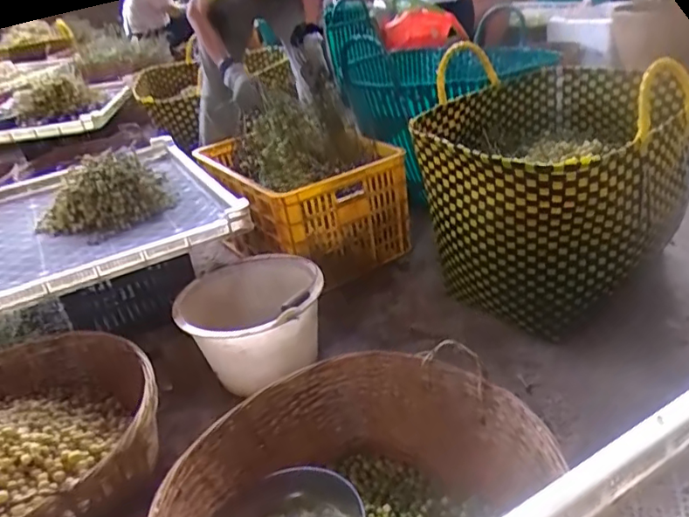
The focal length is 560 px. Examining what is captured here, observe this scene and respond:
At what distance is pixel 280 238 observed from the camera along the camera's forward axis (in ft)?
4.493

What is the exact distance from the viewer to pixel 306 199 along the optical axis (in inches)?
51.34

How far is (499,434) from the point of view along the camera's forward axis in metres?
0.848

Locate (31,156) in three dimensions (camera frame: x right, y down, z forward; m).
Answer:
(-1.065, -0.348, 2.005)

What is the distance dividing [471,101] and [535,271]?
501 mm

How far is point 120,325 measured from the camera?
1.556 meters

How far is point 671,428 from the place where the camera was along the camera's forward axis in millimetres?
537

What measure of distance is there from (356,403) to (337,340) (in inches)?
16.87

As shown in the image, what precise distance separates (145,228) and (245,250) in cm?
33.5

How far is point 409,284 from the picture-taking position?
5.227 feet

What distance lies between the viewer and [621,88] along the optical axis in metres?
1.424

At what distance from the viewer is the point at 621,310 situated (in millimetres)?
1214

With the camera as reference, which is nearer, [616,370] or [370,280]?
[616,370]

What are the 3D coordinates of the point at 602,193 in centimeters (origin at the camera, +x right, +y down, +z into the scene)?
(46.9, -11.8, 98.2)

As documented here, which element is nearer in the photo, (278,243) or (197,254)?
(278,243)

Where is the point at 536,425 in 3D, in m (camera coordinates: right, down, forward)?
(0.272, 0.236, 0.772)

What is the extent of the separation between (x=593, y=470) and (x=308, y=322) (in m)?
0.686

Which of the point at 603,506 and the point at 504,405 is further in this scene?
the point at 504,405

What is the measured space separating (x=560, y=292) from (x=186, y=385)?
1.064 m

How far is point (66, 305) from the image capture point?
1.500 meters

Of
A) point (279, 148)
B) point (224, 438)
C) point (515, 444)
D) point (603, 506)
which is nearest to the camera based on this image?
point (603, 506)

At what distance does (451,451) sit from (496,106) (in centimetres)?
91.7

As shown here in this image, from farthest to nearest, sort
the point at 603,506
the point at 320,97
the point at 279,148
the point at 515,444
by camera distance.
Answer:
the point at 320,97, the point at 279,148, the point at 515,444, the point at 603,506
